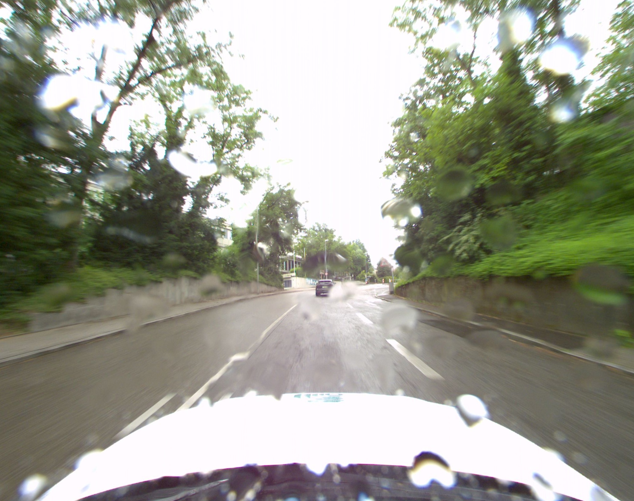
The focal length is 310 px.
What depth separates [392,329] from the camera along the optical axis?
9044mm

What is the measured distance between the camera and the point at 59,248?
34.4 ft

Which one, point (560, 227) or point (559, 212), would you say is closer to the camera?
point (560, 227)

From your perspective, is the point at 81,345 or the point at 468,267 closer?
the point at 81,345

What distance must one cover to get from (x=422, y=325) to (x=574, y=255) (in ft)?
14.2

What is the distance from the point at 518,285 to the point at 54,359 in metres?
12.2

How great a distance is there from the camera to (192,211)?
22176 millimetres

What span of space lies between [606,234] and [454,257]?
16.6ft

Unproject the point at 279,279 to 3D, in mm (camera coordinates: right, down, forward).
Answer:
(-5881, 4513, 47439)

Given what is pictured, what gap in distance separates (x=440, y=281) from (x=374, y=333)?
27.9 ft

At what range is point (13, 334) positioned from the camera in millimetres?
8024

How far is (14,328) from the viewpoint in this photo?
27.0ft

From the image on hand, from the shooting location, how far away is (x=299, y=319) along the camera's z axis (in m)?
11.6

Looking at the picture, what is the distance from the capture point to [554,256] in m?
7.97

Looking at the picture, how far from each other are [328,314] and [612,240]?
9316 millimetres

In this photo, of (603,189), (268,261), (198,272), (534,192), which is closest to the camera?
(603,189)

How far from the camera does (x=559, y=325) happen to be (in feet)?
25.6

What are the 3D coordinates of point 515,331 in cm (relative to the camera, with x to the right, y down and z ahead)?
(519, 211, 792)

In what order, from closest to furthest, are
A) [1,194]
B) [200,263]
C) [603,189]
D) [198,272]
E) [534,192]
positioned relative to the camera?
[1,194], [603,189], [534,192], [200,263], [198,272]

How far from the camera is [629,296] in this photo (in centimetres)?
632

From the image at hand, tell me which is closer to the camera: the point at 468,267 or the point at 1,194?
the point at 1,194

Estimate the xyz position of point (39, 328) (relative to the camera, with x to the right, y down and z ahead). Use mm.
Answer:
(-8139, 2265, 8728)

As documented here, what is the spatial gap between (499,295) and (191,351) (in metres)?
9.93
